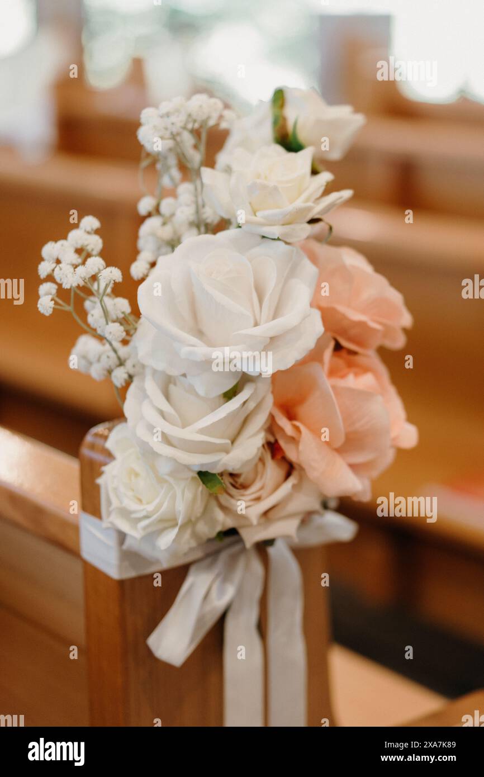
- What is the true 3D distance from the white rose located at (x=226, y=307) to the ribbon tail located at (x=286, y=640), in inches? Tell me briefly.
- 11.0 inches or so.
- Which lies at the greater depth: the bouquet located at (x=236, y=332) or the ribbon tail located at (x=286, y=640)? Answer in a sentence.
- The ribbon tail is the more distant one.
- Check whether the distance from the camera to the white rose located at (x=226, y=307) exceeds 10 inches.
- yes
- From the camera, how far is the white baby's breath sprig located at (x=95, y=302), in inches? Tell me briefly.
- About 31.3 inches.
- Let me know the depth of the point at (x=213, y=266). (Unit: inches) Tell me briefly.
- About 29.5 inches.
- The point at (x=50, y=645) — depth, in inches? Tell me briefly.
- 36.7 inches.
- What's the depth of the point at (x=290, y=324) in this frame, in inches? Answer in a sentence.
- It's 28.6 inches away.
